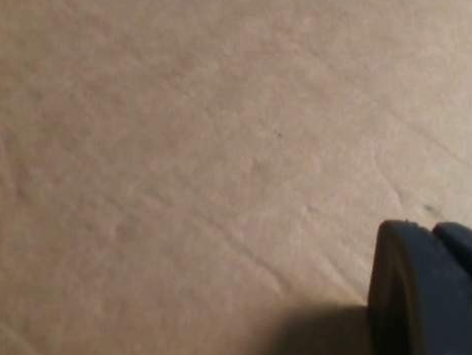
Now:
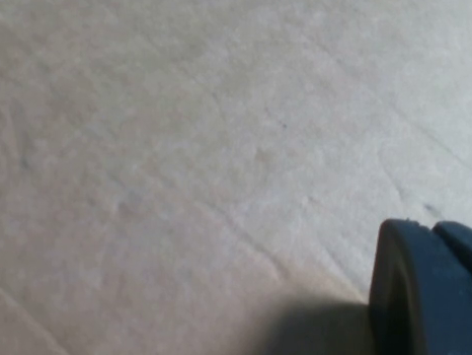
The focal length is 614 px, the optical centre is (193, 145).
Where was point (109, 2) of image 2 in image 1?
[97, 23]
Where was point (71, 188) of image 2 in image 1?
[68, 214]
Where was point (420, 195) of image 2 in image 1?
[420, 196]
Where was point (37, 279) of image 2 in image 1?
[39, 309]
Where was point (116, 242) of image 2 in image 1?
[116, 267]
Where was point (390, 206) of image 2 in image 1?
[390, 210]
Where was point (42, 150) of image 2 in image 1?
[37, 178]
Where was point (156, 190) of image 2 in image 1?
[153, 210]
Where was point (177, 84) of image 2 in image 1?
[169, 101]
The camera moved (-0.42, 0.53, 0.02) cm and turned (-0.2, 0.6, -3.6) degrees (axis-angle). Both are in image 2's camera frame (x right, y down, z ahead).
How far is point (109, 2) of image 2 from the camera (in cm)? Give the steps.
In image 1: (97, 23)
Lens distortion: small
Corrected for the turn = (97, 23) rotated by (0.2, -0.6, 3.6) degrees = (98, 15)
Disparity in y = 15 - 2 = 13 px
Pixels from centre = 15 - 145 = -130 px
Depth = (focal length * move down - pixels from centre * move ahead) / disparity = (614 * 0.53 - (-130) * 0.02) / 13 = (325.42 - (-2.6)) / 13 = 328.02 / 13 = 25.2 cm
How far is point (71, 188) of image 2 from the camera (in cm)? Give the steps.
In image 1: (68, 214)
Lens distortion: small
Corrected for the turn = (68, 214) rotated by (0.2, -0.6, 3.6) degrees = (57, 204)
Disparity in y = 204 - 188 = 16 px
Pixels from centre = 204 - 145 = 59 px
Depth = (focal length * move down - pixels from centre * move ahead) / disparity = (614 * 0.53 - 59 * 0.02) / 16 = (325.42 - 1.18) / 16 = 324.24 / 16 = 20.3 cm
